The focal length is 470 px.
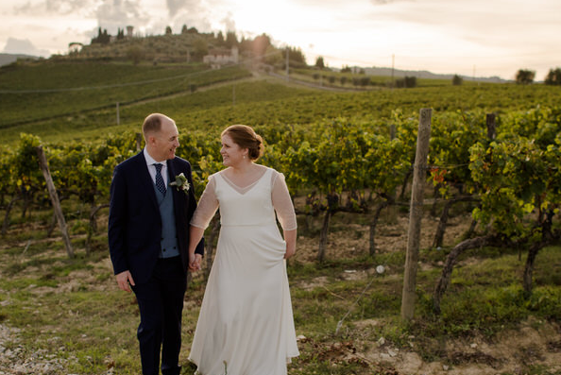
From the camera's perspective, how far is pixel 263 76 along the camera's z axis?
230 feet

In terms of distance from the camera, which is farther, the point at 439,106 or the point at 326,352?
the point at 439,106

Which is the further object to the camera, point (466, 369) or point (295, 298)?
point (295, 298)

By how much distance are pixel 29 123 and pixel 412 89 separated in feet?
127

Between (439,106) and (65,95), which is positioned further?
(65,95)

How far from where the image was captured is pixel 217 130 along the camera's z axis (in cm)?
1722

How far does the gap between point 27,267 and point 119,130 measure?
20475mm

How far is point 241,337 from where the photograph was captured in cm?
417

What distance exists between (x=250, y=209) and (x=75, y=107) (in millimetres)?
56914

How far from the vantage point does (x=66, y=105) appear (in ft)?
188

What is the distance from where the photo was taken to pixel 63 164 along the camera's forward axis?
1262 centimetres

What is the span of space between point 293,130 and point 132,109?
40400mm

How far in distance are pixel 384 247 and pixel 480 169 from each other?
355 centimetres

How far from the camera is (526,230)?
6.77 metres

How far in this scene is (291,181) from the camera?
9638mm

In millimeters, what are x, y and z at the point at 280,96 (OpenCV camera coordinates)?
(89, -9839, 50887)

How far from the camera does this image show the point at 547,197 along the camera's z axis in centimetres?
668

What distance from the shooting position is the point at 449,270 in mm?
6328

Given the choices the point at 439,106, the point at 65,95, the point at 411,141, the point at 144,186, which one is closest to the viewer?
the point at 144,186

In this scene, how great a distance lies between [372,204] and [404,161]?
141 inches

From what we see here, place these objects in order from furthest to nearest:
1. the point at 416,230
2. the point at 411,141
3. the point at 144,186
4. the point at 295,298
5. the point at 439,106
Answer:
the point at 439,106
the point at 411,141
the point at 295,298
the point at 416,230
the point at 144,186

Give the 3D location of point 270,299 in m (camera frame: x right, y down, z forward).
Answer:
(-0.08, 0.98, 4.14)

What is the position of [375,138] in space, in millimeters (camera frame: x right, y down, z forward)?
(2050, -1059, 10041)
